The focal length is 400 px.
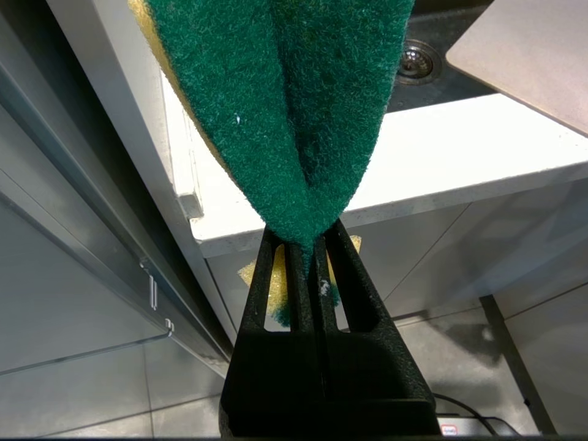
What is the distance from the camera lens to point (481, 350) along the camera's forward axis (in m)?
1.159

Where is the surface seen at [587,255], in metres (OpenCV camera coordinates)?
(0.553, 0.066, 0.778)

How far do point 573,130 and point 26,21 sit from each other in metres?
0.470

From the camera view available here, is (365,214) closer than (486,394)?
Yes

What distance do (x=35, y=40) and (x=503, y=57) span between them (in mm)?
453

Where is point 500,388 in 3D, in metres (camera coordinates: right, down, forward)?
(0.566, 0.462, 1.110)

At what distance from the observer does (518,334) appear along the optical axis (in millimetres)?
1047

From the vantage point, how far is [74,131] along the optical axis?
217 mm

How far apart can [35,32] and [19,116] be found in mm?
40

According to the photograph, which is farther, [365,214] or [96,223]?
[365,214]

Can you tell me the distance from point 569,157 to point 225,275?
0.370m

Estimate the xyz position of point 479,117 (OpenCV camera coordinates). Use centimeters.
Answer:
(19.0, -10.6, 42.0)

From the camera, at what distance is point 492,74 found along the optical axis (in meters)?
0.441

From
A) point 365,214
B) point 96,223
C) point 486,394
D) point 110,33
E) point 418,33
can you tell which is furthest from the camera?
point 486,394

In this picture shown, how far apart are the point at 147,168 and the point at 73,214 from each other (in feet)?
0.191

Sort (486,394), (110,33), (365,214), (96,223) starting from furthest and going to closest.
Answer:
(486,394), (365,214), (96,223), (110,33)

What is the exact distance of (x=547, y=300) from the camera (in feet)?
3.004

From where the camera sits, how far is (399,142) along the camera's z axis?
403 mm

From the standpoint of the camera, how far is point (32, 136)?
18.9 centimetres

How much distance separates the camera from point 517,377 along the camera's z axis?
1091 mm

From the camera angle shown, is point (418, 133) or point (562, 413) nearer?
point (418, 133)

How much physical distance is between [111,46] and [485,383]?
1.235 meters

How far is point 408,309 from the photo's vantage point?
3.380 feet
